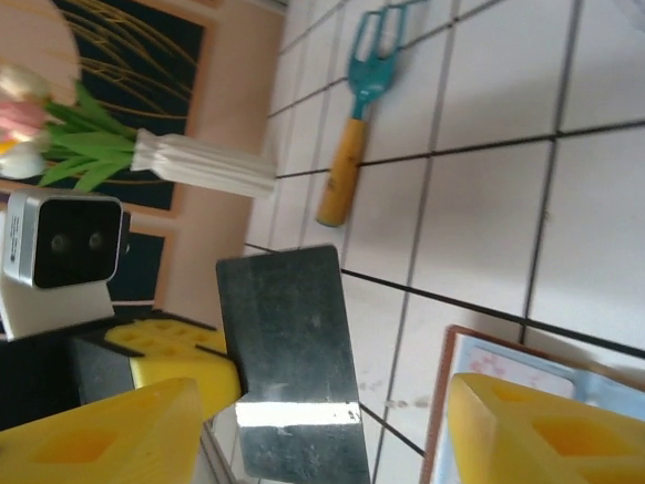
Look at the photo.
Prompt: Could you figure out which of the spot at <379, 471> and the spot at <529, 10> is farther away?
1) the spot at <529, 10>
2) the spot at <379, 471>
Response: 2

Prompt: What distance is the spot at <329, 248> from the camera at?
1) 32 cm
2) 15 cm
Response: 2

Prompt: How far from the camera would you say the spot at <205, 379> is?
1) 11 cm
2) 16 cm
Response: 2

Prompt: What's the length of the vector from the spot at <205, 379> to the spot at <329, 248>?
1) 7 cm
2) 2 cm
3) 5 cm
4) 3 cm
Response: 1

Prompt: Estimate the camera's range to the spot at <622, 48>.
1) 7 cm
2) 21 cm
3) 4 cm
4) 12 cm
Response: 2

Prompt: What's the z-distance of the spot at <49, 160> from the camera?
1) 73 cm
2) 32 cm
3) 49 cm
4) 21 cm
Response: 3

